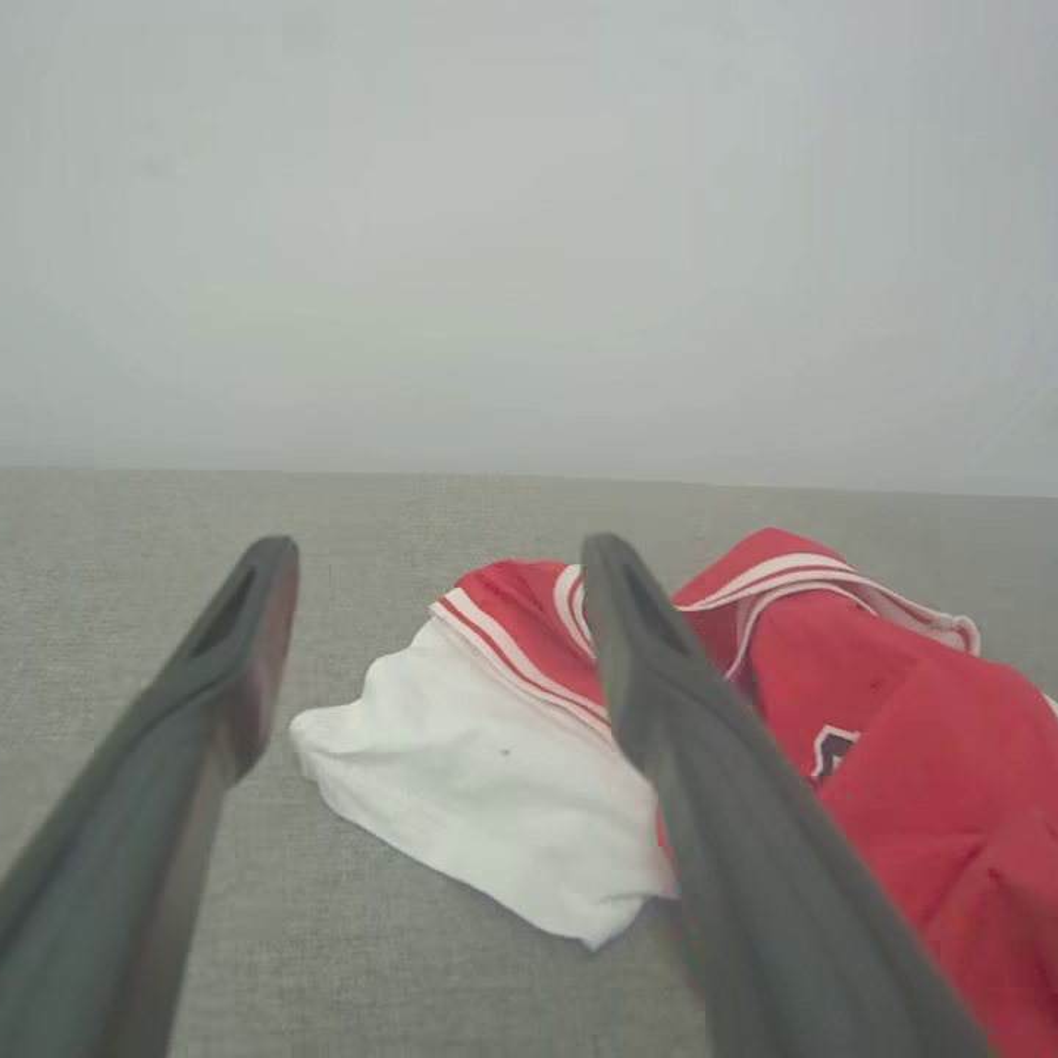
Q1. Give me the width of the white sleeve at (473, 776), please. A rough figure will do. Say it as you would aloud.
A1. Sixty-four millimetres.

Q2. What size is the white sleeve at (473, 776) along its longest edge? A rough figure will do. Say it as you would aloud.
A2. One hundred eight millimetres.

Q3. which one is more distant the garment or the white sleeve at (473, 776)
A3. The white sleeve.

